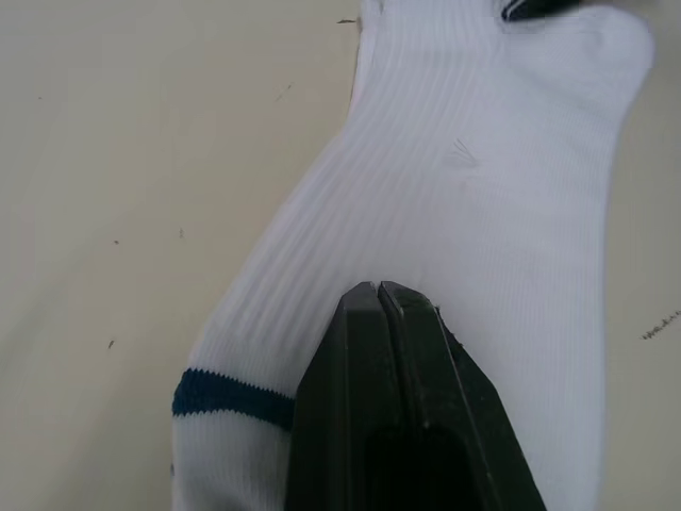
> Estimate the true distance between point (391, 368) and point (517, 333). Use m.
About 0.047 metres
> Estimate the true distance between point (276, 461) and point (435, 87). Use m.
About 0.107 metres
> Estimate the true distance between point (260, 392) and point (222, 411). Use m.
About 0.007 metres
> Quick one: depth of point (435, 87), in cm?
About 12.5 centimetres
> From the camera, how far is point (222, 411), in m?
About 0.077 metres
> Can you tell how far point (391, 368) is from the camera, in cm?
About 6.3 centimetres
